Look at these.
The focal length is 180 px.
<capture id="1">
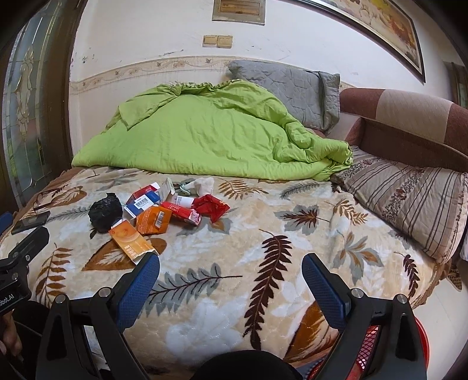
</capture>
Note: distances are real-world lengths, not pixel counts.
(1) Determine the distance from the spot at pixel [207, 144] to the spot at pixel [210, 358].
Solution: 69.2 cm
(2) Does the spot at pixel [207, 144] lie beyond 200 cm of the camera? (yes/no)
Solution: No
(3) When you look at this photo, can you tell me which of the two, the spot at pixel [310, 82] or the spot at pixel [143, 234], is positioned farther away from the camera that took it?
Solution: The spot at pixel [310, 82]
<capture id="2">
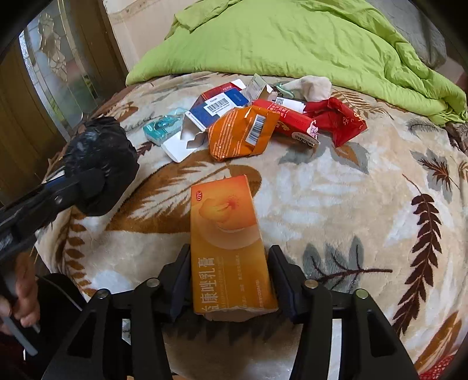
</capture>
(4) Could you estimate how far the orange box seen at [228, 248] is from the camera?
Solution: 10.7 cm
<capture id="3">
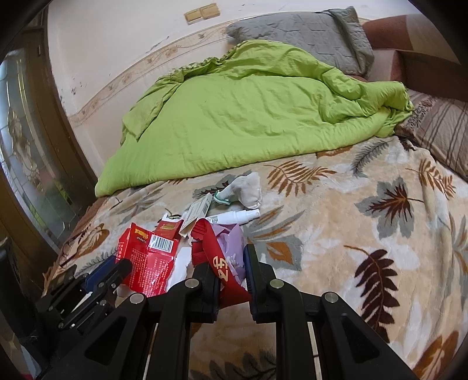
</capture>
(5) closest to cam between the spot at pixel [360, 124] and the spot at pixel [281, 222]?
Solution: The spot at pixel [281, 222]
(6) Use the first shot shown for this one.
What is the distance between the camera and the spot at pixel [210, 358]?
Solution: 14.5 cm
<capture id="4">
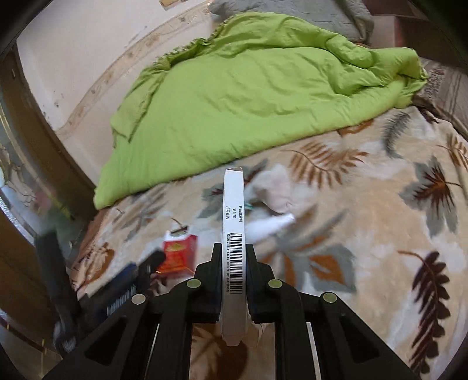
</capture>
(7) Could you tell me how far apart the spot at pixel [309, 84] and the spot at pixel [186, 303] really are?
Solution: 53.8 cm
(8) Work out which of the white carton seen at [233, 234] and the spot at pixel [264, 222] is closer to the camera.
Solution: The white carton seen at [233, 234]
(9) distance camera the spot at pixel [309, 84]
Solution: 38.0 cm
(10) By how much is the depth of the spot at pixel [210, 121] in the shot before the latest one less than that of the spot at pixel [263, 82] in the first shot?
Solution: 29.1 cm
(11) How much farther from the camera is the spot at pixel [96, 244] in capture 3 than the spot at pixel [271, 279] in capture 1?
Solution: 13.2 cm
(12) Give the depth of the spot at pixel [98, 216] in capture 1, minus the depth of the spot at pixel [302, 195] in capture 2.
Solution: 13.1 cm
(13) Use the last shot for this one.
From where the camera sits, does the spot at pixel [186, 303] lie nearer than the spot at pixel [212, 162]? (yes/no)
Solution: Yes
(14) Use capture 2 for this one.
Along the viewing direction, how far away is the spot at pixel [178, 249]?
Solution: 14.1 cm
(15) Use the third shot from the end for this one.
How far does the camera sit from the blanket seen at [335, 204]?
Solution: 14.4 cm
